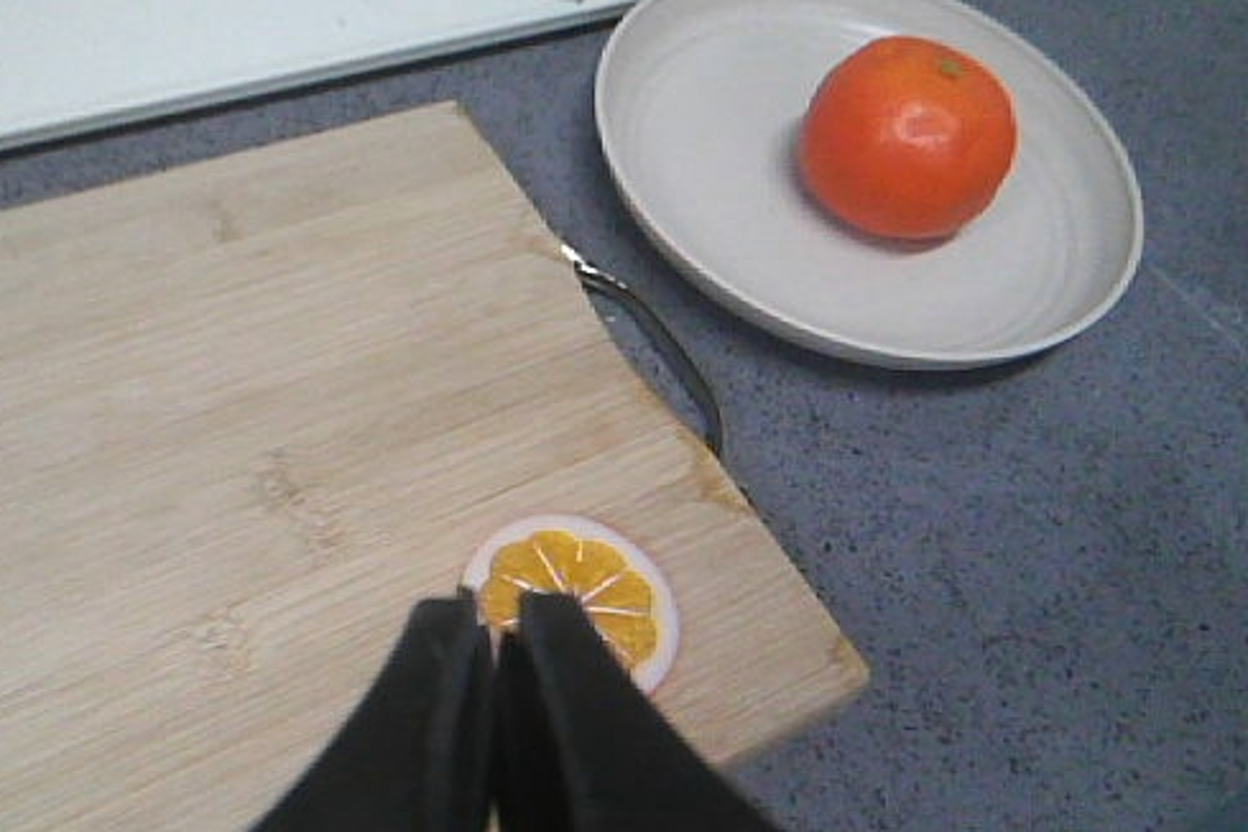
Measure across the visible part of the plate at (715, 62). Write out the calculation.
Actual span ≈ 19.4 cm
Edge pixels: (606, 51), (1126, 283)
Span in the image = sqrt((1126 - 606)^2 + (283 - 51)^2) = 569 px
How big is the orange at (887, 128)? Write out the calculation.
Actual span ≈ 6.9 cm
Edge pixels: (815, 93), (1000, 185)
Span in the image = sqrt((1000 - 815)^2 + (185 - 93)^2) = 207 px
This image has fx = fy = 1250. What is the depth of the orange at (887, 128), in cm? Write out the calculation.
Distance = focal length * actual span / span in the image = 1250 * 6.9 / 207 = 41.7 cm
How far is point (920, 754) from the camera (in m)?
0.335
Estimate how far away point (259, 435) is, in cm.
34.6
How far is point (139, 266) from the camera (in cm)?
37.4
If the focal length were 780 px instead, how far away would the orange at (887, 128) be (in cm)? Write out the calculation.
Distance = focal length * actual span / span in the image = 780 * 6.9 / 207 = 26.0 cm
